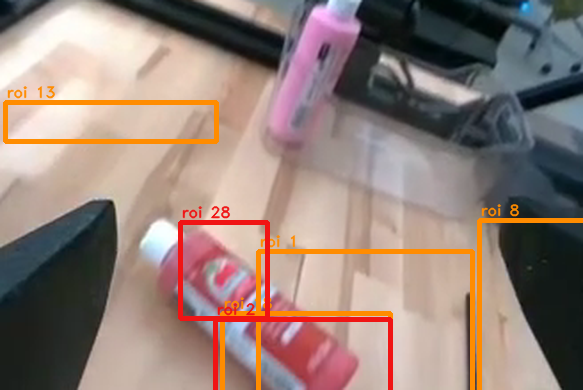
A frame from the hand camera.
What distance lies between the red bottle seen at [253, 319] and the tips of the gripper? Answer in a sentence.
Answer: From the fingertips, the distance to the red bottle seen at [253, 319] comes to 0.265 m.
